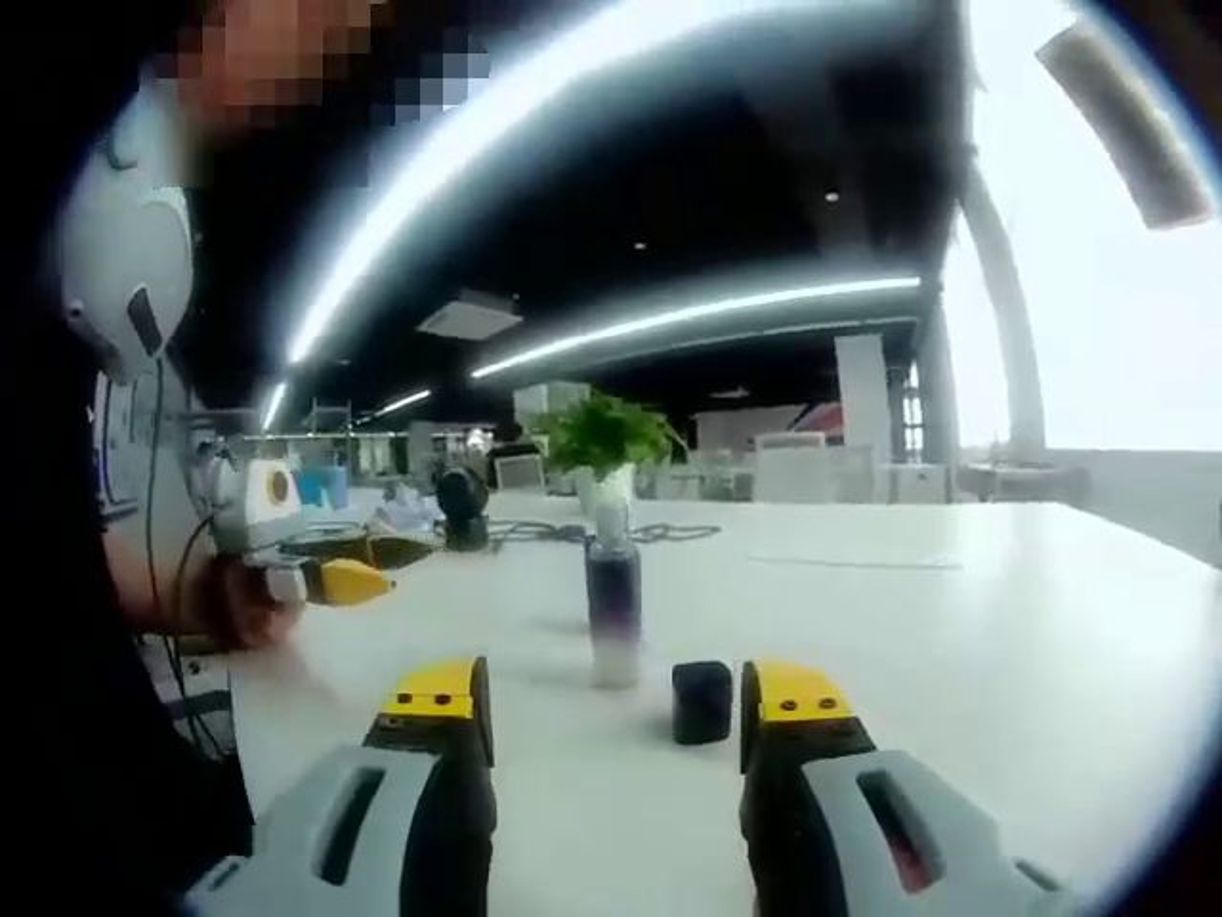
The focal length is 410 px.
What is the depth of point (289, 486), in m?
0.237
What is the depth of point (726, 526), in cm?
79.4
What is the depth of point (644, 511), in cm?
106.3
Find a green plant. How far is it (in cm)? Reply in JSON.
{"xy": [604, 430], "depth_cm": 95.5}
